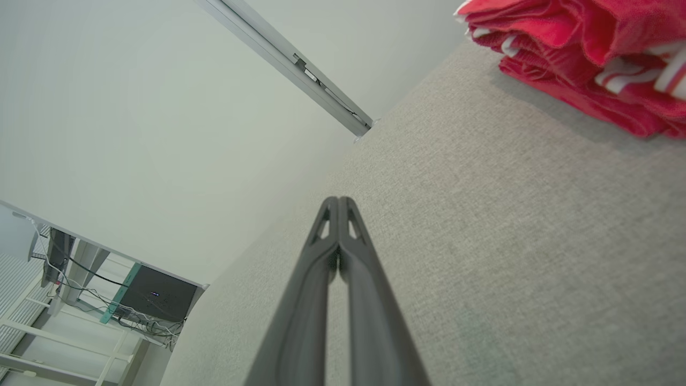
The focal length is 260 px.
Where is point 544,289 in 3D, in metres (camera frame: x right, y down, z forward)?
(0.104, 0.052, 0.131)

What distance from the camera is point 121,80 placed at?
0.63 metres

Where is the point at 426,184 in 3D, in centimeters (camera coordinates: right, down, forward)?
(7.6, -0.4, 23.2)

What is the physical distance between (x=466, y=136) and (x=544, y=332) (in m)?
0.16

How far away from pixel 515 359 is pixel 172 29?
0.77 m

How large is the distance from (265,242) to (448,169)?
1.211 ft

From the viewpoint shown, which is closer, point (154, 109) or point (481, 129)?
point (481, 129)

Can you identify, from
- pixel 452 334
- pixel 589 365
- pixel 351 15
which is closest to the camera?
pixel 589 365

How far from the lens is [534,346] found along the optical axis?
0.402 feet

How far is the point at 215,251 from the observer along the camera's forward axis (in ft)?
3.40

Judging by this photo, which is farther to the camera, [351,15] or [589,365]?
[351,15]

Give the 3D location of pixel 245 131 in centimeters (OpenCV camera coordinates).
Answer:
(-26.1, -15.7, 72.1)

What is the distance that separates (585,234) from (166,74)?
0.80 m

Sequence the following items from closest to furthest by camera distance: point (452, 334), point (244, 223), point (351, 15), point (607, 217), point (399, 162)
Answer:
1. point (607, 217)
2. point (452, 334)
3. point (399, 162)
4. point (351, 15)
5. point (244, 223)

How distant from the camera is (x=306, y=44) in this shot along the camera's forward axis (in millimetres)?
594

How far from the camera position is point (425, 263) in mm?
190

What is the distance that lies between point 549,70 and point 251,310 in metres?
0.41

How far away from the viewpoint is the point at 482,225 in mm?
172

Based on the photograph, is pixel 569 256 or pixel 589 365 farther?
pixel 569 256

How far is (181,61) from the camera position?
2.005 ft

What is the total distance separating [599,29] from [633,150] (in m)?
0.07

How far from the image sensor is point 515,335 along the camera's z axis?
13.0 cm

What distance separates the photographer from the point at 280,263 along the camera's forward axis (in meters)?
0.37
